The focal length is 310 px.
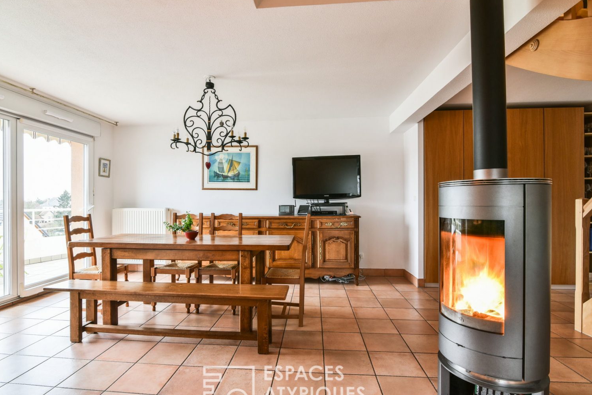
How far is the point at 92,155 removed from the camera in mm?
4520

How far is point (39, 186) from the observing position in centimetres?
379

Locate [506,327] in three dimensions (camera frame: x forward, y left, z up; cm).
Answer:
(141, -94, -58)

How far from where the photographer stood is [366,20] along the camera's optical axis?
210cm

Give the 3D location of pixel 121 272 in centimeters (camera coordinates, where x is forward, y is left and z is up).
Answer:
(307, 178, -76)

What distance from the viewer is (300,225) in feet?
14.0

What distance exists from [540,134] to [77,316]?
5318 millimetres

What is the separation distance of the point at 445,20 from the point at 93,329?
348 centimetres

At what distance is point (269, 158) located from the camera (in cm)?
478

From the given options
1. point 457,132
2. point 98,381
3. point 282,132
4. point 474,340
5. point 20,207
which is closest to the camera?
point 474,340

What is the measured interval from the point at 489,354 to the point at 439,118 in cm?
324

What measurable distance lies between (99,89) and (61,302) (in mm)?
2413

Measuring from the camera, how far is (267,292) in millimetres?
2234

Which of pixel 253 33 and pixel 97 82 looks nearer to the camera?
pixel 253 33

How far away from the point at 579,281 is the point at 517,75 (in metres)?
1.99

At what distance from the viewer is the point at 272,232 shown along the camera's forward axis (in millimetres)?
4292

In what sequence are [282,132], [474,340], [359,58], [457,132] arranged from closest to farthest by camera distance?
[474,340], [359,58], [457,132], [282,132]

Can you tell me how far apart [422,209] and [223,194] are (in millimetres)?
2910

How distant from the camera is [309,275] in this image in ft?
13.5

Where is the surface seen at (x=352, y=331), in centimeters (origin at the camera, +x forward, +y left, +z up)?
(263, -47, -113)

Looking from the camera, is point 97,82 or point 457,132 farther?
point 457,132

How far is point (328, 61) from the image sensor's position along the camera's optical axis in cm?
272

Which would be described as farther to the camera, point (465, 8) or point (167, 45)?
point (167, 45)
